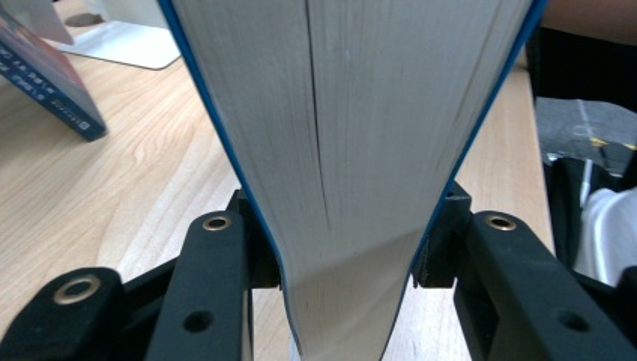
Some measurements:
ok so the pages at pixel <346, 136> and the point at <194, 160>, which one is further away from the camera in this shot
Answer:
Of the pages at pixel <346, 136> and the point at <194, 160>, the one with the larger depth is the point at <194, 160>.
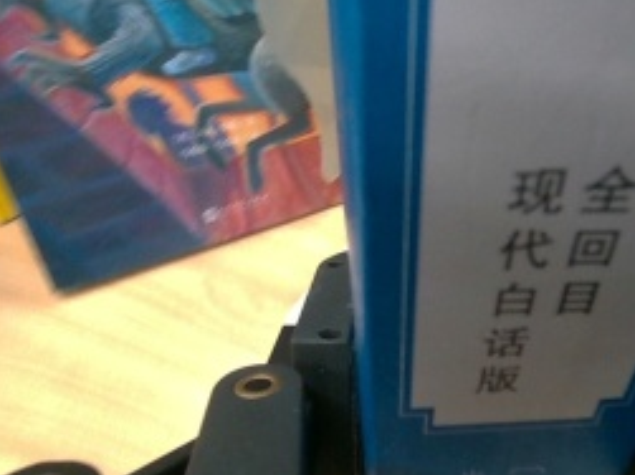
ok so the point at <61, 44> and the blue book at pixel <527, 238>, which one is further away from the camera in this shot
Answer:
Of the point at <61, 44> and the blue book at pixel <527, 238>, the one with the larger depth is the point at <61, 44>.
